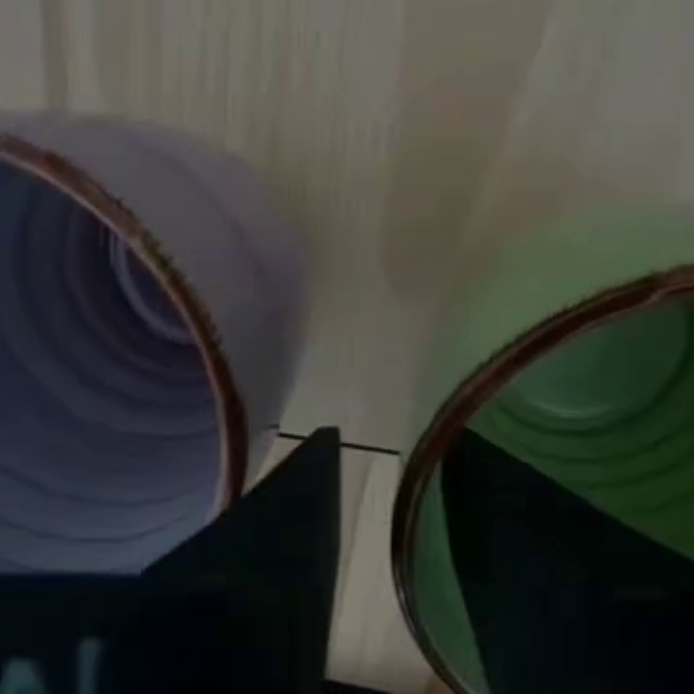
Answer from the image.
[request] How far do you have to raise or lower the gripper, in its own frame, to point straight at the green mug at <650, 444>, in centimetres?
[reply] Down by 2.2 centimeters.
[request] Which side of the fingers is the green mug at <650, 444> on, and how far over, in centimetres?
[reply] Right by 6.9 centimeters.
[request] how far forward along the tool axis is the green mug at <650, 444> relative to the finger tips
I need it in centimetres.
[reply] 4.7 centimeters.
